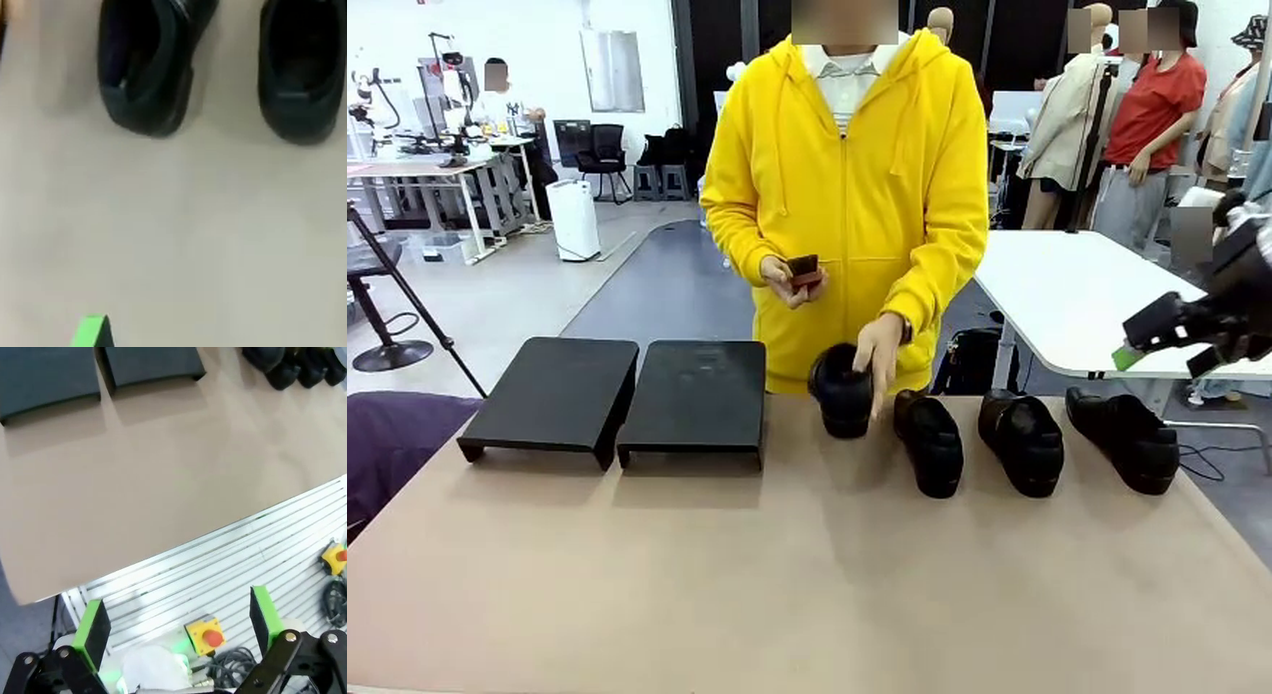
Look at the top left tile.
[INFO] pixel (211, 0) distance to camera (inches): 18.6
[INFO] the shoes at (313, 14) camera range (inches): 15.6
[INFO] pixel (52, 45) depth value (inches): 21.9
